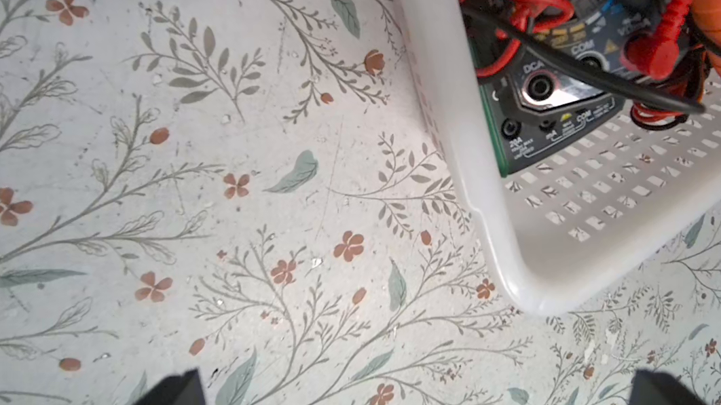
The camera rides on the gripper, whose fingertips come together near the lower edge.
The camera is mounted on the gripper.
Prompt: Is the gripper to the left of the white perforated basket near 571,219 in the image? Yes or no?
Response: yes

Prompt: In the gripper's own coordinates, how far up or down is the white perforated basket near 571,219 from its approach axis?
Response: 4.1 centimetres down.

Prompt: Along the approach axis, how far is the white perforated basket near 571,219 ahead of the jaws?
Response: About 11.3 centimetres.

